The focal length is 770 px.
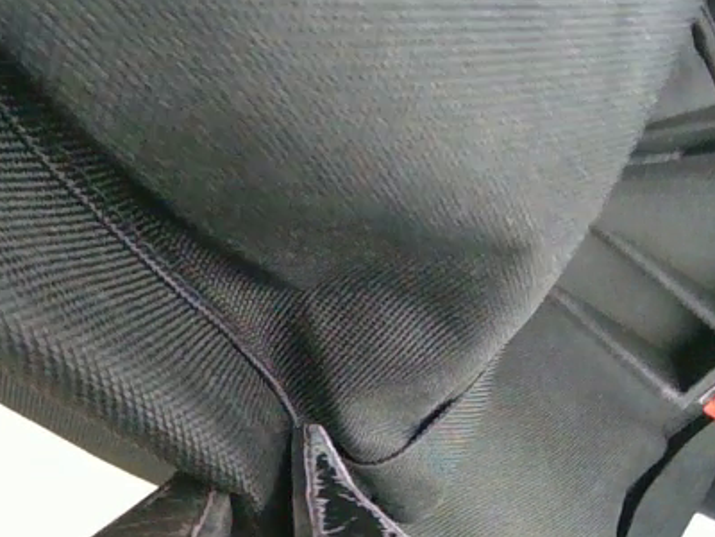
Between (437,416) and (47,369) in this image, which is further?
(437,416)

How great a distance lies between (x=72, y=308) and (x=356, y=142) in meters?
0.043

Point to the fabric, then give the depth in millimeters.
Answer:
[260, 90], 93 millimeters

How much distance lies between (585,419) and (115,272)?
0.228 m

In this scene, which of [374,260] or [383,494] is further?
[383,494]

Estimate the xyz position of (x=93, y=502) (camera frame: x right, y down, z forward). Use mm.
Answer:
(-77, 68, 217)

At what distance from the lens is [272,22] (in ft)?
0.297

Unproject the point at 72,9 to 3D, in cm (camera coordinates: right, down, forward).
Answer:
(-3.1, -2.8, 8.2)

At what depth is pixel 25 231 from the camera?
93mm

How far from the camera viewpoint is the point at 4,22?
8.1 cm

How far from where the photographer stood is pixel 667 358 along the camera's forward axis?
0.211 metres

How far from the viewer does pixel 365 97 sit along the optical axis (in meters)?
0.099

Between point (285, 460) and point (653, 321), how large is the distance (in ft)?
0.415

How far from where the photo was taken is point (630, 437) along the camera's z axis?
310mm

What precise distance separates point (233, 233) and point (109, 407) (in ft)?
0.095

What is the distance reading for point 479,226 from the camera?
0.387 ft

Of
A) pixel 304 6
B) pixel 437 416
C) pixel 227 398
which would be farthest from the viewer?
pixel 437 416

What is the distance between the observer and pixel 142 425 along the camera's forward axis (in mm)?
102
